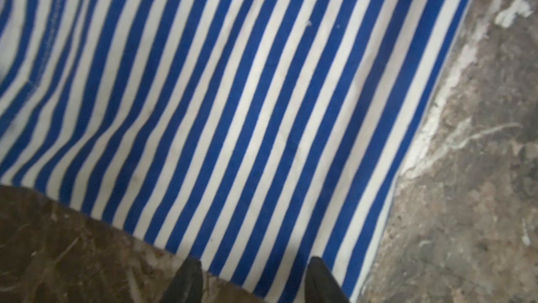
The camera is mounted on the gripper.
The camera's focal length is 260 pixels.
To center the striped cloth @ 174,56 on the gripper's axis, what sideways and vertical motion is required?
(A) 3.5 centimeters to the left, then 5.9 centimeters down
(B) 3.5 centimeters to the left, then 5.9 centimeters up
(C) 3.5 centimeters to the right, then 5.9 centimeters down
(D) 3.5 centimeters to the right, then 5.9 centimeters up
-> B
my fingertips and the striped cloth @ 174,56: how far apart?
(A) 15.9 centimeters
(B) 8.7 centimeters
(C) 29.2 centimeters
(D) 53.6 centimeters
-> B
